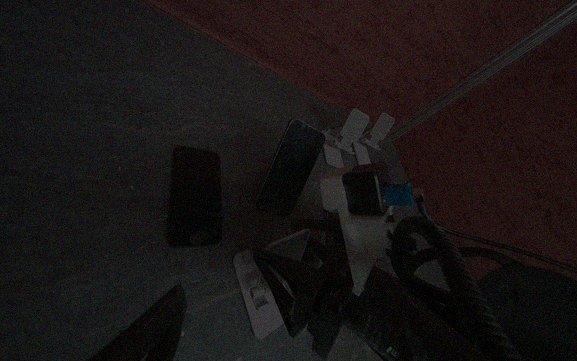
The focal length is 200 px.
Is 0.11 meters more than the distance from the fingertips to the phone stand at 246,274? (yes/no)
No.

